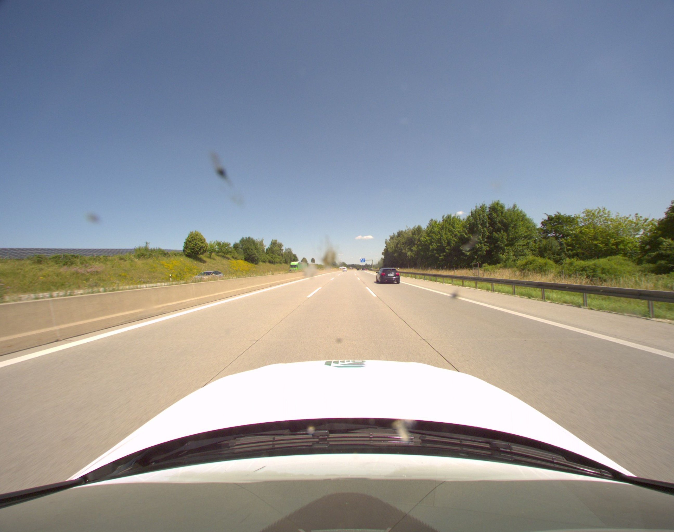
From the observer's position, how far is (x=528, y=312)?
8.23m

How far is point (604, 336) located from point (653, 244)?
33507 mm

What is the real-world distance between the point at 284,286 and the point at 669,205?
123 ft

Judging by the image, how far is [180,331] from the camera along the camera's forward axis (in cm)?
620

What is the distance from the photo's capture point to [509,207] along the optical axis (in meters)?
37.9

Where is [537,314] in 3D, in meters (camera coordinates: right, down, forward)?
(5.98, 1.52, 7.69)

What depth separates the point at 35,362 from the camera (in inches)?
165

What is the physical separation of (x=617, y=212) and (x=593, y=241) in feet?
17.4

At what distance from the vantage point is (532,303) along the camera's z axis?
995cm

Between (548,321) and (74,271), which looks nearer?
(548,321)

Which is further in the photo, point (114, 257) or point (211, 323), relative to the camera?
point (114, 257)

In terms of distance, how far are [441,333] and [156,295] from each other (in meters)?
8.88

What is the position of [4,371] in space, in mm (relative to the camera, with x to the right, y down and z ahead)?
(-5205, 1622, 3888)

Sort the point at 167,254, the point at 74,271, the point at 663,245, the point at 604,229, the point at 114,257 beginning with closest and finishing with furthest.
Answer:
the point at 663,245 < the point at 74,271 < the point at 604,229 < the point at 114,257 < the point at 167,254

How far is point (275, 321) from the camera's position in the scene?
704 cm

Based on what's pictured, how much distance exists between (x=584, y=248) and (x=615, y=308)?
43.9 meters

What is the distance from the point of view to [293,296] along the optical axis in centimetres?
1334

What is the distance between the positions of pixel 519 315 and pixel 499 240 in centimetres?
3661

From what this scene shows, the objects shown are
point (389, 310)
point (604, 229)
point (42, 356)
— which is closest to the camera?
point (42, 356)

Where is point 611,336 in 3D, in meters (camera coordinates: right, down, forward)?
(5.72, 1.51, 5.34)

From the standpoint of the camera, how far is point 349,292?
49.5 feet

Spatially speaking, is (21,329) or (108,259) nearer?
(21,329)

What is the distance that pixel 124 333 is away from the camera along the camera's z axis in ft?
19.6
